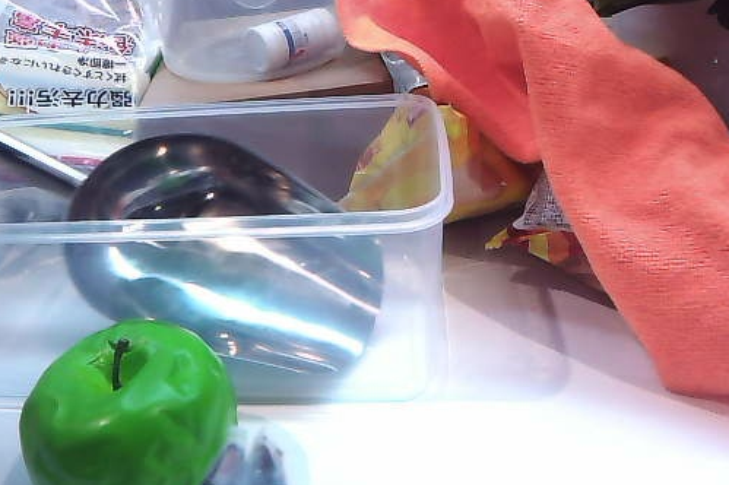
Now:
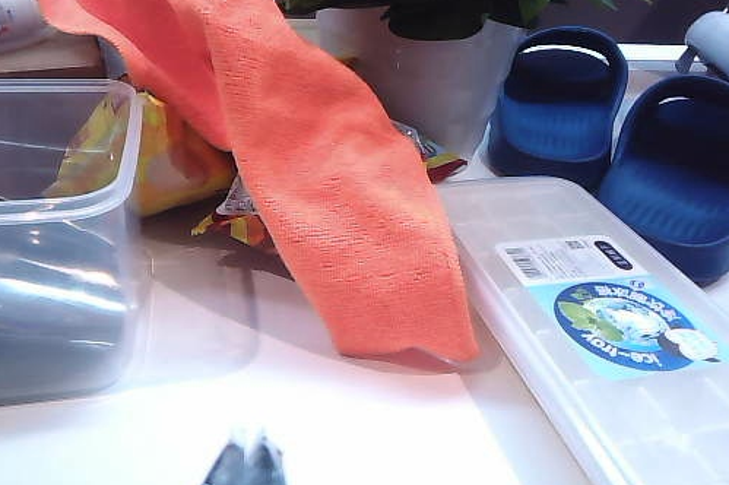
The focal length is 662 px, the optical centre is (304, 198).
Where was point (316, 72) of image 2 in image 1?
[639, 76]
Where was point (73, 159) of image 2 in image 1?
[365, 172]
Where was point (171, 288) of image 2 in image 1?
[465, 303]
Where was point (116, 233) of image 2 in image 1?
[430, 248]
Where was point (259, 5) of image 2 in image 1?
[575, 8]
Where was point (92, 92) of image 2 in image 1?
[385, 107]
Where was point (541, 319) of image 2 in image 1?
out of view
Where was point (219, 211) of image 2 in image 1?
[516, 225]
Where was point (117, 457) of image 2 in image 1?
[434, 471]
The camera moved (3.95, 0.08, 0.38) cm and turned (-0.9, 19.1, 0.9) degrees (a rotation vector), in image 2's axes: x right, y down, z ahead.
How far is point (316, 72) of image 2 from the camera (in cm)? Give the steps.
Same point in image 1: (639, 76)
Lens distortion: small
With the camera's turn undone = (639, 76) rotated by (0.9, -19.1, -0.9) degrees = (393, 75)
Disparity in x = 393 - 316 = 77 px
Pixels from centre = 393 - 304 = 89 px
Depth = (focal length * move right - pixels from centre * move ahead) / disparity = (662 * 3.95 - 89 * 0.38) / 77 = (2614.9 - 33.82) / 77 = 2581.08 / 77 = 33.5 cm
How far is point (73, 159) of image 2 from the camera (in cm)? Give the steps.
Same point in image 1: (365, 172)
Lens distortion: small
With the camera's turn undone = (365, 172) rotated by (0.9, -19.1, -0.9) degrees = (140, 161)
Disparity in x = 140 - 73 = 67 px
Pixels from centre = 140 - 304 = -164 px
Depth = (focal length * move right - pixels from centre * move ahead) / disparity = (662 * 3.95 - (-164) * 0.38) / 67 = (2614.9 - (-62.32)) / 67 = 2677.22 / 67 = 40.0 cm
